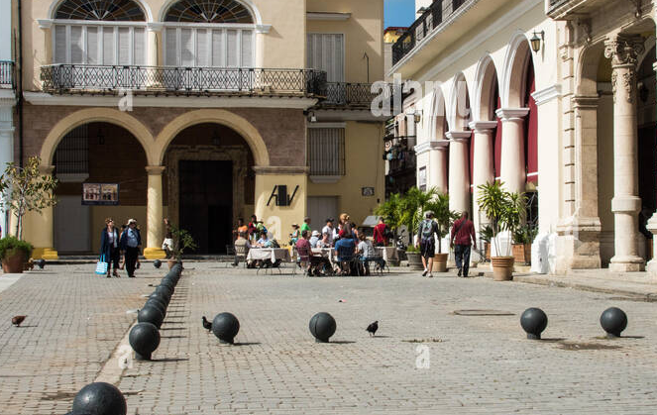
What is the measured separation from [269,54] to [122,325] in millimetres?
25502

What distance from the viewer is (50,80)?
123 feet

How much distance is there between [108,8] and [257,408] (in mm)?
32620

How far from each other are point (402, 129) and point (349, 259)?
92.9 ft

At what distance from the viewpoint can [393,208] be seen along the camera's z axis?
32255mm

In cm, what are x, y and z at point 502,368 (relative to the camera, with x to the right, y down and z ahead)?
(139, 129, 937)

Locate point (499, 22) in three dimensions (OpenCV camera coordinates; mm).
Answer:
(4229, -4576, 28711)

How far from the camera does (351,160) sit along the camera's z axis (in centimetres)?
4289

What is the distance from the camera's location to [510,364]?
962 centimetres

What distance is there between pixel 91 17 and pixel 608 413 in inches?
1326

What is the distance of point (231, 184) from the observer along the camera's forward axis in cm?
4209

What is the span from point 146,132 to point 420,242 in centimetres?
1231

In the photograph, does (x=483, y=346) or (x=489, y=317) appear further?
(x=489, y=317)

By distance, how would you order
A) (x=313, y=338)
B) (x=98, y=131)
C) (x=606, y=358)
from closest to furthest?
(x=606, y=358) < (x=313, y=338) < (x=98, y=131)

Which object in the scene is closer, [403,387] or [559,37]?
[403,387]

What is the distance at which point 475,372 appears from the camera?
30.0 feet

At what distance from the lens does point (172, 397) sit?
27.0ft

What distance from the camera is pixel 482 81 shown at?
101 ft

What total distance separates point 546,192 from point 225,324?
15.2 meters

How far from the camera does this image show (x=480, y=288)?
21.8m

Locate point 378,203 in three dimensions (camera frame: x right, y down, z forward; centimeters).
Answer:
(180, -15, 4276)

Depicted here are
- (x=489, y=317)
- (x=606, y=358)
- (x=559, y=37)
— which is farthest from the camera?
(x=559, y=37)

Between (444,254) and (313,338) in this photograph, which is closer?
(313,338)
